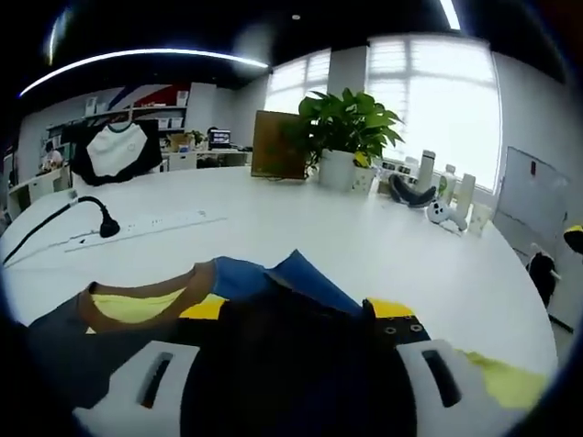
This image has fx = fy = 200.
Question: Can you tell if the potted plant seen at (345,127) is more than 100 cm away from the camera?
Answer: No.

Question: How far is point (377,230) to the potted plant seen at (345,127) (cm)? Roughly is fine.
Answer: 40

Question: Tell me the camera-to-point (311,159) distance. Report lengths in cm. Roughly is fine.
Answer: 71

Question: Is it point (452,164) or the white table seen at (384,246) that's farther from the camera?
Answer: point (452,164)

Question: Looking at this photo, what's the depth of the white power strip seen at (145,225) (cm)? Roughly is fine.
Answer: 24

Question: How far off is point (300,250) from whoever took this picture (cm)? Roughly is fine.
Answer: 24

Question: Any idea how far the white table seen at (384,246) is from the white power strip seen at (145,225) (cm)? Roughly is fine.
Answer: 37

